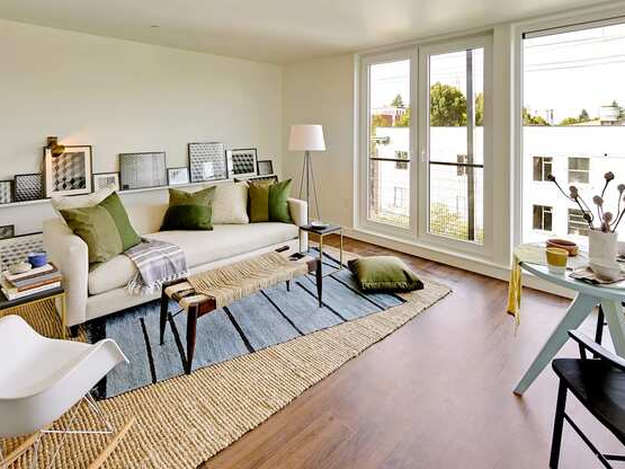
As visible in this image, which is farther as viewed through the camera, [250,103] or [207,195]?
[250,103]

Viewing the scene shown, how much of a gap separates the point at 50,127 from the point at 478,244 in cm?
462

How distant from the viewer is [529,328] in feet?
9.93

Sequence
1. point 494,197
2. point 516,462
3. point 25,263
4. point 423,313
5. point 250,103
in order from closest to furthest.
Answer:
point 516,462 → point 25,263 → point 423,313 → point 494,197 → point 250,103

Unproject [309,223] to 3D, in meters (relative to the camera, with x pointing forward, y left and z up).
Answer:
(4.74, 0.04, 0.13)

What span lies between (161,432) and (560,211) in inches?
149

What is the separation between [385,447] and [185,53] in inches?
195

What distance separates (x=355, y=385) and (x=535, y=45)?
351cm

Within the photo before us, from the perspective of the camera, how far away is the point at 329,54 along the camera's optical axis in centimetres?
540

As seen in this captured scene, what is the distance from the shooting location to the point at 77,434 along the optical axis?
1.92 metres

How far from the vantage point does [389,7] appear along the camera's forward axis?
342 centimetres

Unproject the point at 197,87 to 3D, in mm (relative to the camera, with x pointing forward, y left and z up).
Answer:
(5251, 1499, 1918)

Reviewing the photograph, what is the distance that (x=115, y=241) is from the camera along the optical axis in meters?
3.18

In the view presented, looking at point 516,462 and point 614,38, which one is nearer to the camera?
point 516,462

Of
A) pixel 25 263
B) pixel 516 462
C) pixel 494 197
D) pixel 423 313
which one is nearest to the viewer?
pixel 516 462

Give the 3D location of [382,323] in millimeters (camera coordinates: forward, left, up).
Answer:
(3100, -536, -679)

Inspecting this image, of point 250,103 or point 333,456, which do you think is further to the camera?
point 250,103

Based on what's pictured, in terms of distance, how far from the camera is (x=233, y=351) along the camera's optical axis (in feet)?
8.84

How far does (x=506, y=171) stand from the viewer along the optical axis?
3991 millimetres

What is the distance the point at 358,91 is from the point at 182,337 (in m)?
3.91

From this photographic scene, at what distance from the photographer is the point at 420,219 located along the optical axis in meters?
4.94

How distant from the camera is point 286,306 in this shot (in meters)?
3.41

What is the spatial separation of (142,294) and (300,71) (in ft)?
13.8
